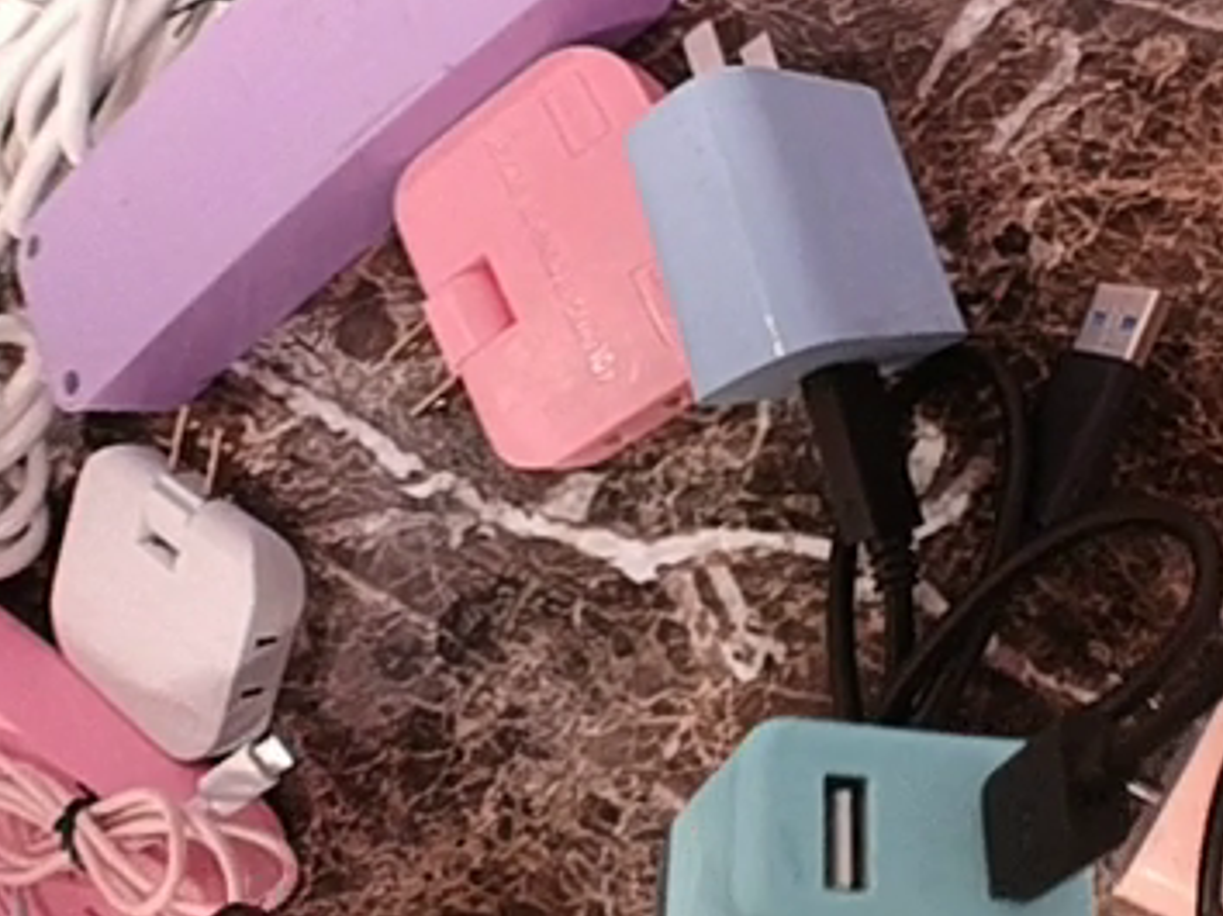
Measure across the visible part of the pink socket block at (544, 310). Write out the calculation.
Physical size ≈ 6.9 cm
Edges: (519, 76), (562, 468)
Apparent size = sqrt((562 - 519)^2 + (468 - 76)^2) = 394 px
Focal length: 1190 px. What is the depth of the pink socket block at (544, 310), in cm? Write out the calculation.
Distance from the camera = focal length * physical size / apparent size = 1190 * 6.9 / 394 = 20.8 cm
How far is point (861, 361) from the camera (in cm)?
16.9
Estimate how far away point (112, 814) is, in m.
0.213
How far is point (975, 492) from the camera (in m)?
0.186
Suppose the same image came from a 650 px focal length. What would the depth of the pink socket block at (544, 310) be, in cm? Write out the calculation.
Distance from the camera = focal length * physical size / apparent size = 650 * 6.9 / 394 = 11.4 cm
